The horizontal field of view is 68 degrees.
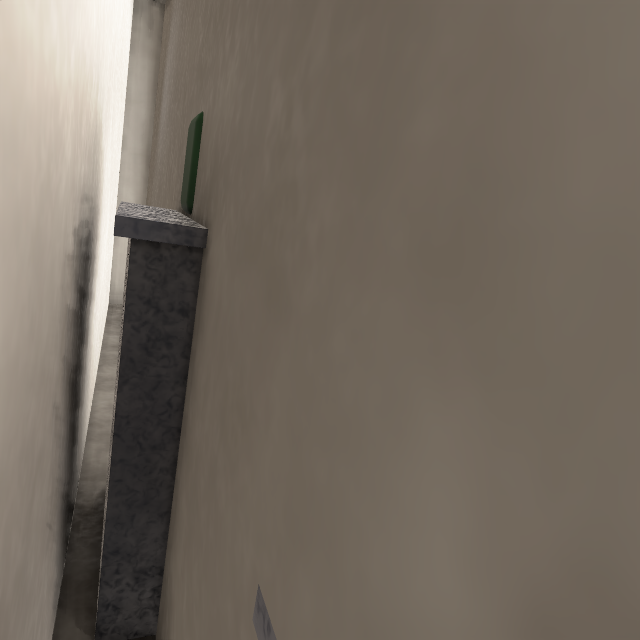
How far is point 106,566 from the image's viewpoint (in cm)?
140.3

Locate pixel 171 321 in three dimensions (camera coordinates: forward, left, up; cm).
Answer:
(128.7, 40.1, -0.4)

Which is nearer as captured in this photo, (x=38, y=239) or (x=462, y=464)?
(x=462, y=464)

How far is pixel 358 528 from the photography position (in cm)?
39.2

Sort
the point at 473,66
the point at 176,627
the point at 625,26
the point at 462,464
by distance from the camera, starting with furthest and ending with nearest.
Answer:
the point at 176,627
the point at 473,66
the point at 462,464
the point at 625,26

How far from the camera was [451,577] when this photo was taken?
0.285 meters

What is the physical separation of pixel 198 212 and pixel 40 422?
0.790 metres

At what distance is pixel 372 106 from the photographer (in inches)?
16.93

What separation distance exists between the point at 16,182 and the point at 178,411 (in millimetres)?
970

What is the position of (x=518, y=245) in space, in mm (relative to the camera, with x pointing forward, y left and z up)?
(258, -107, 40)

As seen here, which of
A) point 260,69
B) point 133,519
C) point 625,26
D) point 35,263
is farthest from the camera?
point 133,519

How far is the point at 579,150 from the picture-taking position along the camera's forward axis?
8.96 inches

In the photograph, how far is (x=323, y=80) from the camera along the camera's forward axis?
54.9 centimetres

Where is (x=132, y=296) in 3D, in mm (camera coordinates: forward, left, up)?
(1234, 485, 61)

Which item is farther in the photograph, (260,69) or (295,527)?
(260,69)

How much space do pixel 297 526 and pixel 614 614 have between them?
14.33 inches

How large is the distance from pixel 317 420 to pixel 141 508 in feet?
3.738

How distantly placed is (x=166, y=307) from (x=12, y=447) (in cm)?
71.8

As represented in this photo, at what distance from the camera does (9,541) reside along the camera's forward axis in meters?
0.615

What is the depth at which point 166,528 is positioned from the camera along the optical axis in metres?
1.442

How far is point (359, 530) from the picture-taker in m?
0.390

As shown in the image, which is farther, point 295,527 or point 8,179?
point 295,527

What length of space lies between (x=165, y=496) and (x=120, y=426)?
0.879ft
